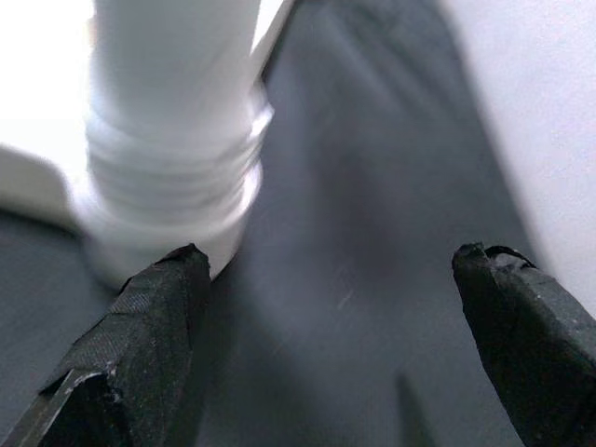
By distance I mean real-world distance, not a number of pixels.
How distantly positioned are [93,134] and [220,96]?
29mm

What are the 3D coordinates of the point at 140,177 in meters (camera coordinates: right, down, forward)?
(-0.036, -0.010, 0.085)

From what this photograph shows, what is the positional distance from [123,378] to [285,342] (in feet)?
0.24

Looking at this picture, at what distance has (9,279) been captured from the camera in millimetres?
110

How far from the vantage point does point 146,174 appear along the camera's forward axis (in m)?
0.09

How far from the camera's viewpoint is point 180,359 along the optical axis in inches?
3.12

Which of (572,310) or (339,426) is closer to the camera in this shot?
(572,310)

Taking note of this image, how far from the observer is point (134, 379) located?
0.06 meters

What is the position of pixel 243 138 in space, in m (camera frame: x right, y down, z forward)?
(-0.013, -0.019, 0.087)

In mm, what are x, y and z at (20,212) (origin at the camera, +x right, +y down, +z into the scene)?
(-91, -2, 122)

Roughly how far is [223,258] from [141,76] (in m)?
0.07

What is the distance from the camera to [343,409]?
12.3 centimetres

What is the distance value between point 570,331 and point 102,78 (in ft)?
0.32

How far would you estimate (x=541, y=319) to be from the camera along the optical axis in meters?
0.07

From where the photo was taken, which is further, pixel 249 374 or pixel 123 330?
pixel 249 374

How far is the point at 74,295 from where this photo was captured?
0.370 ft

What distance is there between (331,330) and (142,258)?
0.07m

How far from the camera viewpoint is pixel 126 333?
63mm

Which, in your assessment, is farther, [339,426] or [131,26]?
[339,426]

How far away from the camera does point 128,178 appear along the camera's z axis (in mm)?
85

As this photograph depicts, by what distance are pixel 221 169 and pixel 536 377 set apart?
77 mm
